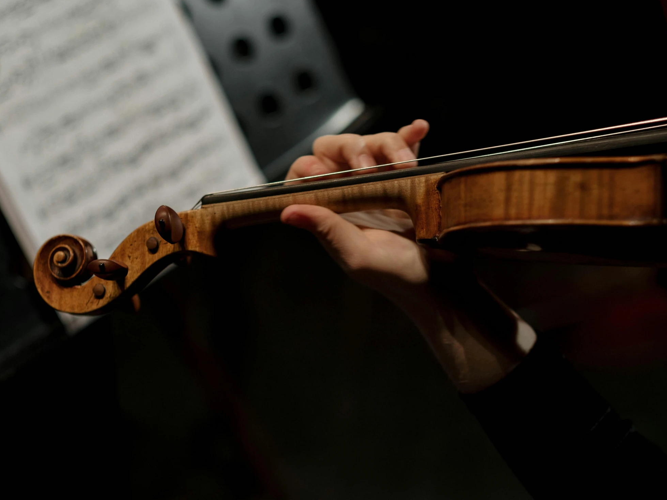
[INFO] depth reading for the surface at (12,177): 40.9 centimetres
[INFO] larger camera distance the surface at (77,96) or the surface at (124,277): the surface at (77,96)
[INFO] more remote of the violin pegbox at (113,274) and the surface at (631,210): the violin pegbox at (113,274)
